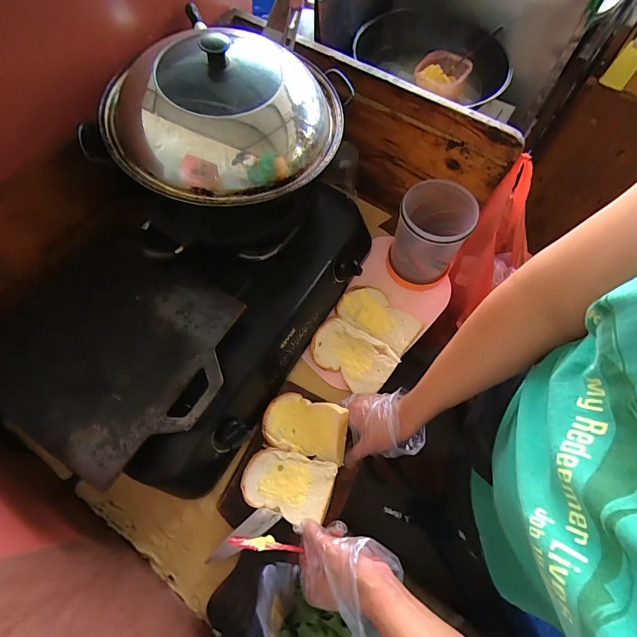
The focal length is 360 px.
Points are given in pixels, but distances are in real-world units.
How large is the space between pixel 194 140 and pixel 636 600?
548 mm

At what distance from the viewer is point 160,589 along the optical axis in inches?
20.18

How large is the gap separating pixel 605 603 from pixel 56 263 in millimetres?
770

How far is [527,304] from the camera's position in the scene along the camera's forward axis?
0.345 meters

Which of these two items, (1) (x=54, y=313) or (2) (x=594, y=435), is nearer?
(2) (x=594, y=435)

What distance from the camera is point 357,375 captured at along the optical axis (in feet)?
2.058

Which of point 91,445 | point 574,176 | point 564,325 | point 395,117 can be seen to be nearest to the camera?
point 564,325

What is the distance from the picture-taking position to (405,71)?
86.3 cm

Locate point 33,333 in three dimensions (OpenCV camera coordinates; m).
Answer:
(-0.427, 0.022, 0.532)

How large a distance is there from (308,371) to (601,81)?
0.976 meters

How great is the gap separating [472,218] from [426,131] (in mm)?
169

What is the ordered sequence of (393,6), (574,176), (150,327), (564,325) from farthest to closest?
(574,176) > (393,6) > (150,327) > (564,325)

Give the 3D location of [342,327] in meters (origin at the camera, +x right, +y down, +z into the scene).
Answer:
(0.045, 0.017, 0.657)

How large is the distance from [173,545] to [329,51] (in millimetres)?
842

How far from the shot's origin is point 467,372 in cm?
41.9

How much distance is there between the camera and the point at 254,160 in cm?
48.5

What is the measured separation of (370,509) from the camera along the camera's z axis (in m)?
1.256

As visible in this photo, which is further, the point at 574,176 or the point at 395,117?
the point at 574,176

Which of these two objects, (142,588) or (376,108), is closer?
(142,588)

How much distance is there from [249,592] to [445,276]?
0.623 metres

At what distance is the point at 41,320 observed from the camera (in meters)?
0.545

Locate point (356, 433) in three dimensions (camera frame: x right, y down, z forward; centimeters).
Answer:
(5.8, 17.4, 54.0)

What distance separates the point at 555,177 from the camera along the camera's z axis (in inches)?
41.85
